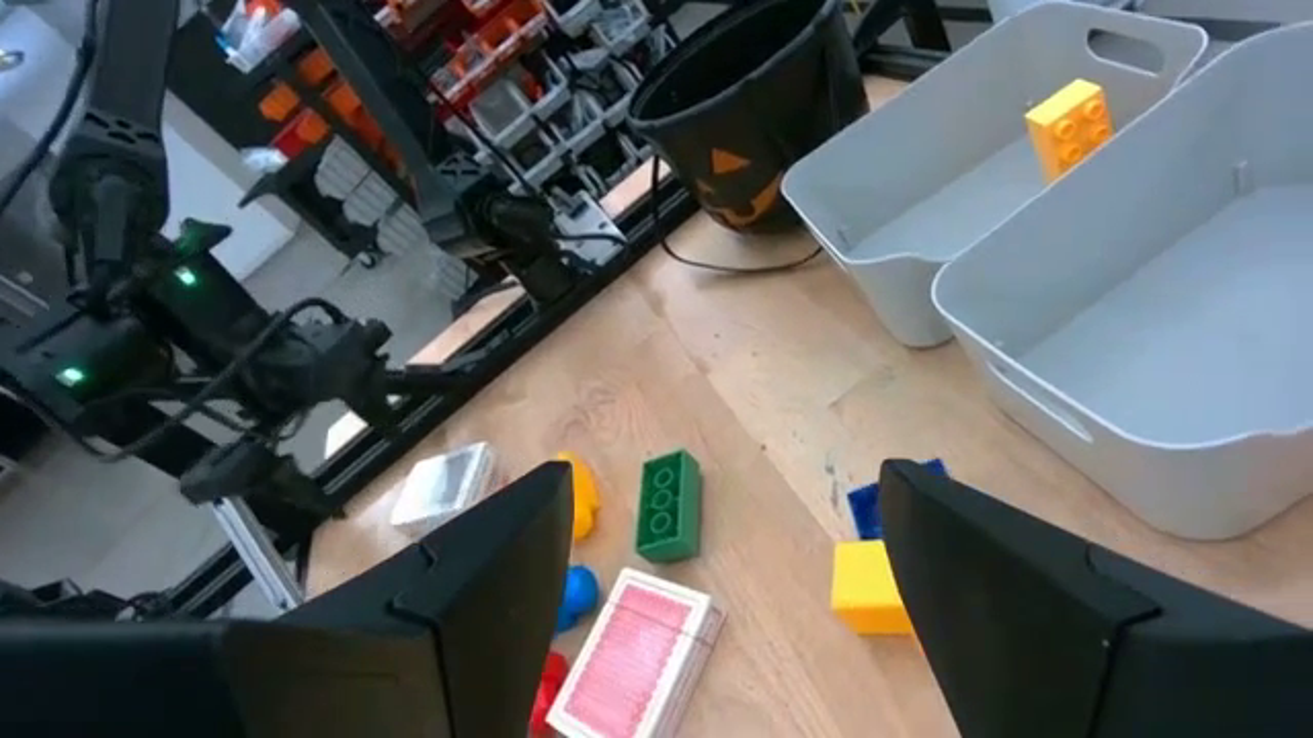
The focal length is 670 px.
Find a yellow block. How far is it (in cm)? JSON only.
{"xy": [868, 607], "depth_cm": 27.9}
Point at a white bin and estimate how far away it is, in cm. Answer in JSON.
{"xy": [909, 185], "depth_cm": 45.4}
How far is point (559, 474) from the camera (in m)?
0.097
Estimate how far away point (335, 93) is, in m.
2.237
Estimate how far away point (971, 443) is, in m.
0.332
